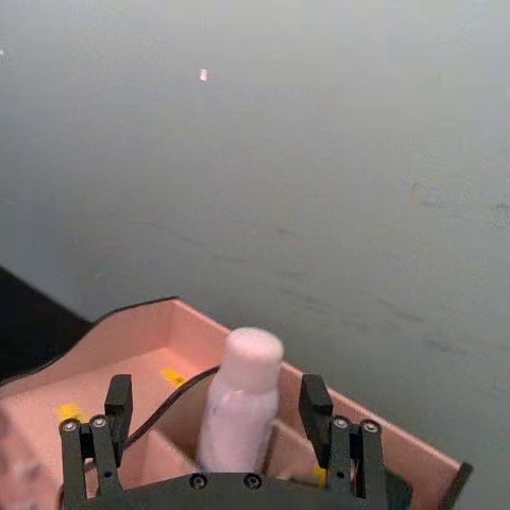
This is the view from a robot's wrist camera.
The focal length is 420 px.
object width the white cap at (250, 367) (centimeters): 3.3
